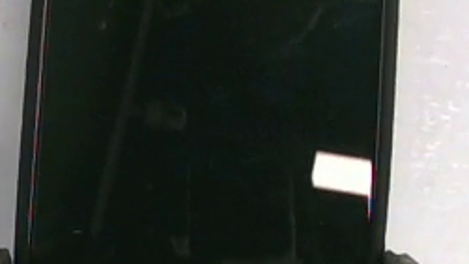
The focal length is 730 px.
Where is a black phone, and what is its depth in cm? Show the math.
Position in the image: (212, 57)
Edge pixels: (25, 127), (388, 147)
Size in pixels = √((388 − 25)² + (147 − 127)²) = 364 px
True size ≈ 8.1 cm
Distance from the camera = focal length × true size / size in pixels = 730 × 8.1 / 364 = 16.2 cm
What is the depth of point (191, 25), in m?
0.160
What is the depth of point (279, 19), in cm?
16.0
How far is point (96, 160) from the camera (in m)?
0.161
